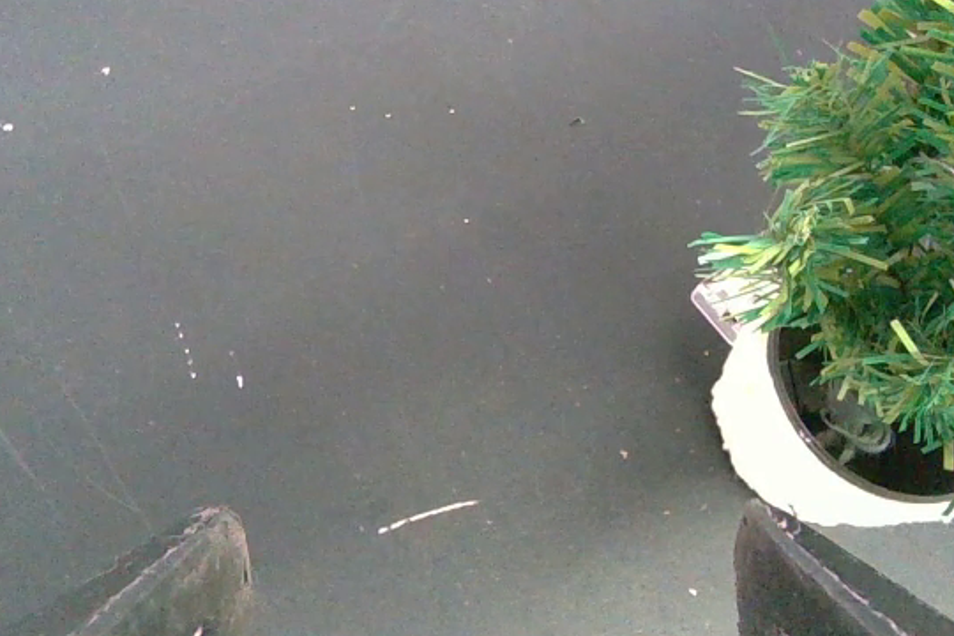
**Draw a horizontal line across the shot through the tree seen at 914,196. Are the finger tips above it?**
No

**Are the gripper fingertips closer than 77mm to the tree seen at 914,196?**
No

